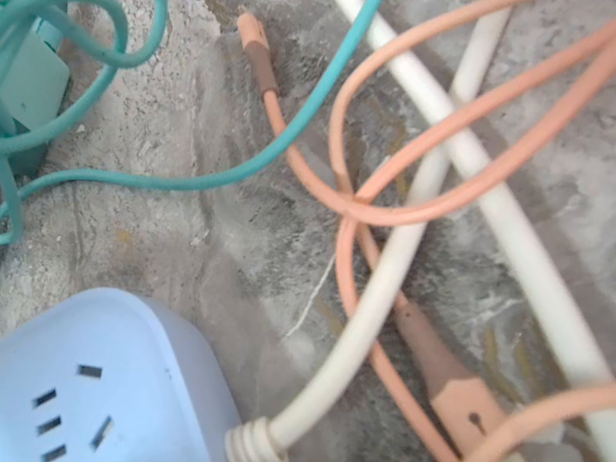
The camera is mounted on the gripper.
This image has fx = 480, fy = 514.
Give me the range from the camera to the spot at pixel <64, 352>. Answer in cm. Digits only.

10.2

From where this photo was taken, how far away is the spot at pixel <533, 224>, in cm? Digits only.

12.0

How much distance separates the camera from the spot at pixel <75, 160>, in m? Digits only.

0.164

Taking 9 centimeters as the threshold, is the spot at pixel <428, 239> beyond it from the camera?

Yes.

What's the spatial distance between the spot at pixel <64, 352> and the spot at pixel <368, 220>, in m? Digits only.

0.075

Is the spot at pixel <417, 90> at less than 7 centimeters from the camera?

No.

